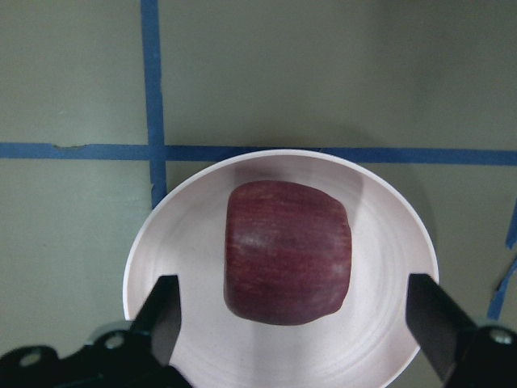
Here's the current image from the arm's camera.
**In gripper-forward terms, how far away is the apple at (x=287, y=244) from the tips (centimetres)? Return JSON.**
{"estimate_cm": 1.6}

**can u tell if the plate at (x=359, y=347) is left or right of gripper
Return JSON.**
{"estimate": "right"}

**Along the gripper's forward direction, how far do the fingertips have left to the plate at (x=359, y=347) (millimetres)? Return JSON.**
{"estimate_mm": 98}

